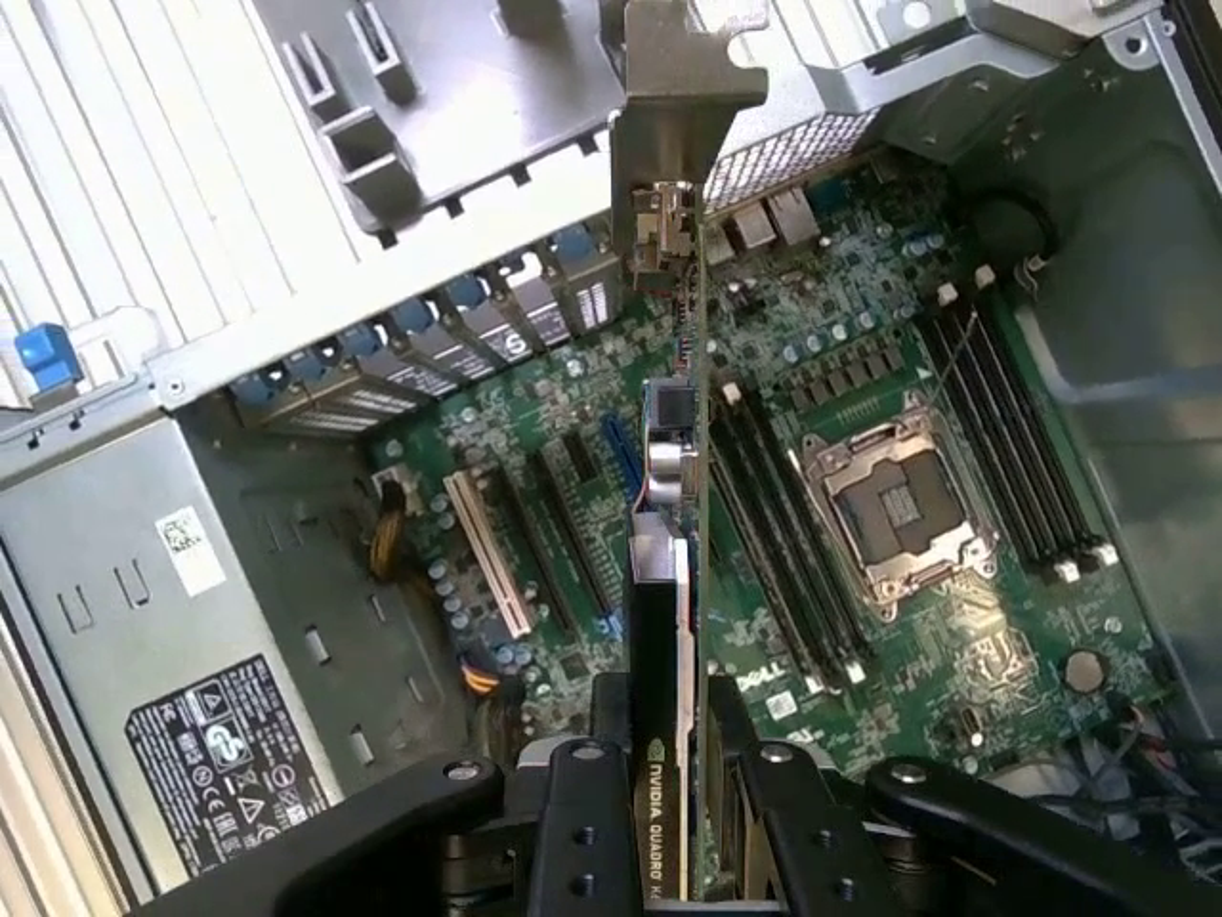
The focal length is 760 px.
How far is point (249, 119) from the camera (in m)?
0.399
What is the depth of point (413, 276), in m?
0.229
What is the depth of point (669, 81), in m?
0.124
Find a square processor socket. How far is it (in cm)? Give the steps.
Location: (902, 507)
Endpoints: (866, 432), (936, 581)
Apparent size = √((936 - 866)² + (581 - 432)²) = 165 px
Real size ≈ 8.1 cm
Depth = focal length · real size / apparent size = 760 · 8.1 / 165 = 37.3 cm
